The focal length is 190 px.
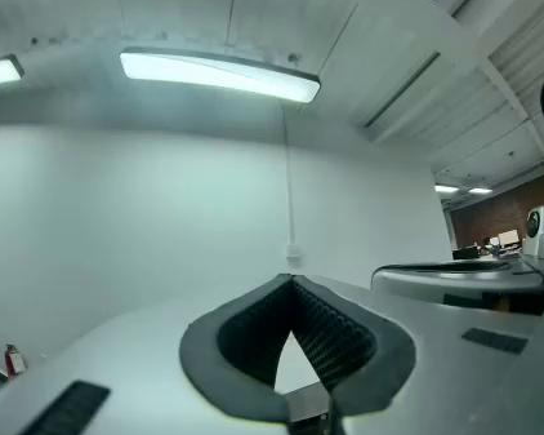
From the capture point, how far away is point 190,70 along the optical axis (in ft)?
2.71

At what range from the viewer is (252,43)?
968 mm

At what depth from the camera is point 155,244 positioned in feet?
3.74

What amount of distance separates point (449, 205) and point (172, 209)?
649.0cm

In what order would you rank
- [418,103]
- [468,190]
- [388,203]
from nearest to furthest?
[418,103] < [388,203] < [468,190]

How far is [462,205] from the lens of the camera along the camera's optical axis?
13.931 feet

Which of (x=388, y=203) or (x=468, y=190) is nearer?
(x=388, y=203)

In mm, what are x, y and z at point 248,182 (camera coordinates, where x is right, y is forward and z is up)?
(-174, 1381, 247)

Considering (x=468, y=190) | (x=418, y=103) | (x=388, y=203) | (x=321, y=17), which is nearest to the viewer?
(x=321, y=17)

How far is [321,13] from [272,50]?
416 millimetres

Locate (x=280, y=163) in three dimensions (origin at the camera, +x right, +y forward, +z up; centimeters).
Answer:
(6.3, 148.2, 42.4)

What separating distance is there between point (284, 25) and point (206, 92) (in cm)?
84.4

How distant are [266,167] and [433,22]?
155.2 cm

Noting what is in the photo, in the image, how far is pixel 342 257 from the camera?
1.43 m

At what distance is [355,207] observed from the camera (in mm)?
1564

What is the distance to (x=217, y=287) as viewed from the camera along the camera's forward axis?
118.4 centimetres

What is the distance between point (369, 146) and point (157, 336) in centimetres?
235.8

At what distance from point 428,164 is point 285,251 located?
226.4 cm

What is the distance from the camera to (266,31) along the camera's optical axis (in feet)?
2.90

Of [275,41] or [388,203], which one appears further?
[388,203]

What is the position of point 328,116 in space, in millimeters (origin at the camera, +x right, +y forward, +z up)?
(557, 1712, 995)

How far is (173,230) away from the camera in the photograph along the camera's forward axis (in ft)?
3.89

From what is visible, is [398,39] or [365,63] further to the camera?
[365,63]
